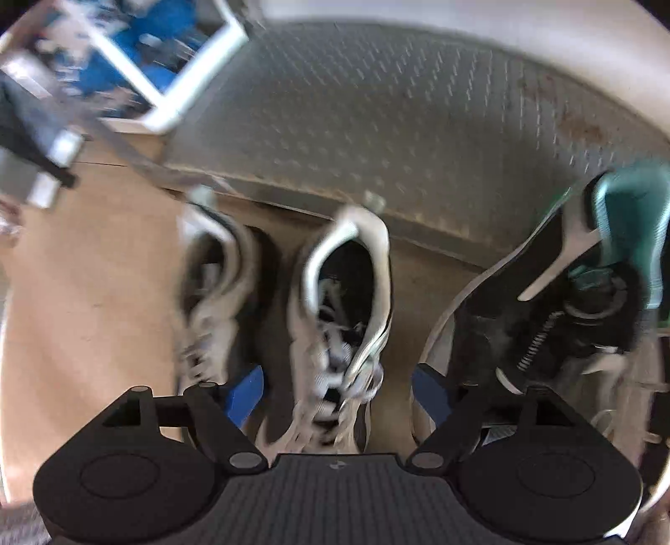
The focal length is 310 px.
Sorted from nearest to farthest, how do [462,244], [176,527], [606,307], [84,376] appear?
[176,527], [606,307], [462,244], [84,376]

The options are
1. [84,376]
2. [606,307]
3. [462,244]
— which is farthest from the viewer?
[84,376]

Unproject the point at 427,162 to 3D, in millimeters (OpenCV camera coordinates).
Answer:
(74, -109, 239)

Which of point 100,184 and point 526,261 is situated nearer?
point 526,261

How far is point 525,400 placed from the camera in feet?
0.249

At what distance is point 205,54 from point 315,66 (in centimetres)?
16.8

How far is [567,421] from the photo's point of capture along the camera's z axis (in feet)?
0.204

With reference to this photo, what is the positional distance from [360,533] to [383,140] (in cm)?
27.3

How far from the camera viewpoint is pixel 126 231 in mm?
344

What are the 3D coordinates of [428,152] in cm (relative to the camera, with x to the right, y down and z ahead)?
(7.6, -12.0, 24.0)

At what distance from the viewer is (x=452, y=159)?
23.6 centimetres

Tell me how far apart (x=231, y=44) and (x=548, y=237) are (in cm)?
45.2

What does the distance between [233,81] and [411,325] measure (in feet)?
1.116

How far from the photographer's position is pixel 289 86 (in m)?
0.281

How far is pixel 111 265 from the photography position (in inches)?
13.36

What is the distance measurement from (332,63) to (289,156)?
138 millimetres

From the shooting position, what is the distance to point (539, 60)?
24.3 centimetres

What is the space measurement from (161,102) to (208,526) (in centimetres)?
42.6

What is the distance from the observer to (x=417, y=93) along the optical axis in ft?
0.836

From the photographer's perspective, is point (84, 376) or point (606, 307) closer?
point (606, 307)

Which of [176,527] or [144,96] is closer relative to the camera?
[176,527]

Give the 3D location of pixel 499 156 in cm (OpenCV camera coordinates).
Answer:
(14.0, -12.0, 23.0)

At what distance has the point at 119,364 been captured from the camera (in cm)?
30.6
